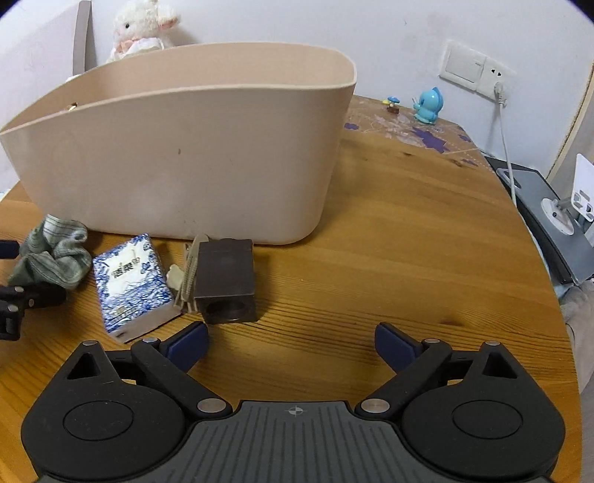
To bring the blue-patterned tissue pack to the white switch-and-socket plate at [467, 67], should the robot move it toward the left or the right side of the image?
=> Right
Within the camera frame, is the dark cube at [225, 279] situated up or down from the white switch-and-socket plate at [467, 67]?
=> Down
Which way, closer to the camera or farther from it, must the small blue figurine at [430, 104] be carried to arrive at the dark cube at [225, 279]?
=> Closer
For a robot that picked up the small blue figurine, which way would it carry it to reach the dark cube at [225, 279], left or right in the frame?
=> Left
